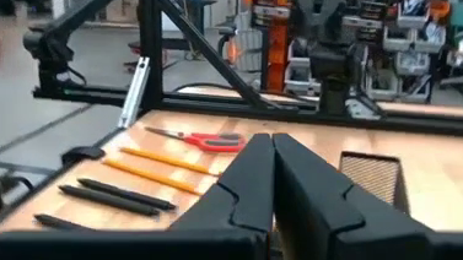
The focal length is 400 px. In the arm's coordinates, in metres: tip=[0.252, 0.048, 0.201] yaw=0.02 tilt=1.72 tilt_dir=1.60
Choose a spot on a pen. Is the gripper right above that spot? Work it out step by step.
Pen: at (93, 184)
Spot straight below the gripper: below the image
Gap right in the image ≈ -0.175 m
Gap up in the image ≈ 0.359 m
Image right, in the arm's axes = (cos(yaw), sin(yaw)) = (cos(0.02), sin(0.02)) = (1.000, 0.020)
Image up, in the arm's axes = (-sin(yaw), cos(yaw)) = (-0.020, 1.000)
Move = gap right × image right + gap up × image up = -0.175 × (1.000, 0.020) + 0.359 × (-0.020, 1.000) = (-0.182, 0.355) m
Goal = tip + move = (0.252, 0.048) + (-0.182, 0.355) = (0.070, 0.403) m
Distance to move = √((-0.182)² + 0.355²) = 0.399 m
Lined up (within 0.02 m)? 0.399 ≥ 0.02, so no
